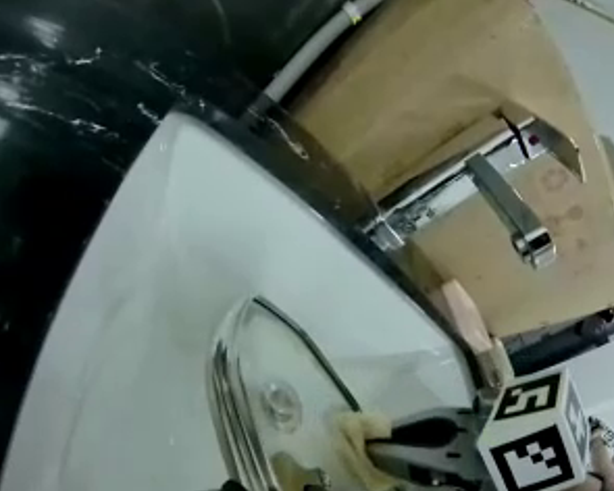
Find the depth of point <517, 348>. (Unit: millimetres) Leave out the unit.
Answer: 1263
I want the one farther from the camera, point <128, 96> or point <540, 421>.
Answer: point <540, 421>
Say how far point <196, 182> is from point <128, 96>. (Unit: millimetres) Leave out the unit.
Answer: 96
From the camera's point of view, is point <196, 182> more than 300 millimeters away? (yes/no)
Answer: No
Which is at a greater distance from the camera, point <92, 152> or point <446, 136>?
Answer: point <446, 136>
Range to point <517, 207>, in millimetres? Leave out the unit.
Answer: 221
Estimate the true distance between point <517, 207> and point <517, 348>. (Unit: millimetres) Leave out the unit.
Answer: 1399
